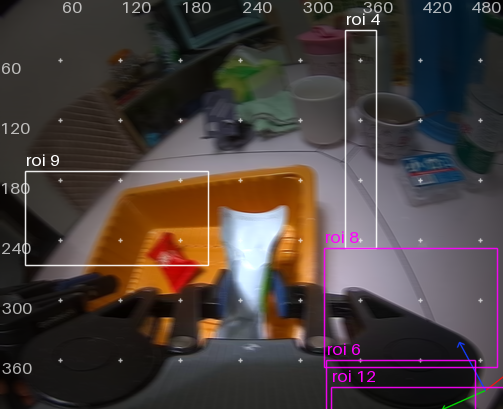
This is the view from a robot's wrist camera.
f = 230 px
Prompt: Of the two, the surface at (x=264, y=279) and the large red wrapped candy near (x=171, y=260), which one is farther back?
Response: The large red wrapped candy near (x=171, y=260).

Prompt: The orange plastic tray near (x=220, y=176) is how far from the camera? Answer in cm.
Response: Roughly 25.6 cm.

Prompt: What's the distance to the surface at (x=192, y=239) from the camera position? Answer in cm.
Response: Roughly 30.4 cm.

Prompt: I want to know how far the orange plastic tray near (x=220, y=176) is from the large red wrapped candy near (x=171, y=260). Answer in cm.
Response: Roughly 11.2 cm.

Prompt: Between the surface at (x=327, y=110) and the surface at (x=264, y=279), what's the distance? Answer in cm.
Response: Roughly 24.4 cm.

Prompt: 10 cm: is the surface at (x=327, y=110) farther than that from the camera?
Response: Yes.

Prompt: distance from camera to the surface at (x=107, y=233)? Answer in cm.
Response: Roughly 27.4 cm.

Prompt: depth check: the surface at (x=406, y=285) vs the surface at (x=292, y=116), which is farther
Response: The surface at (x=292, y=116).

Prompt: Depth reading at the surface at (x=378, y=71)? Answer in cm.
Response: Roughly 26.2 cm.

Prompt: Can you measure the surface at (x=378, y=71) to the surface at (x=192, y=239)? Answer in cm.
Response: Roughly 36.4 cm.

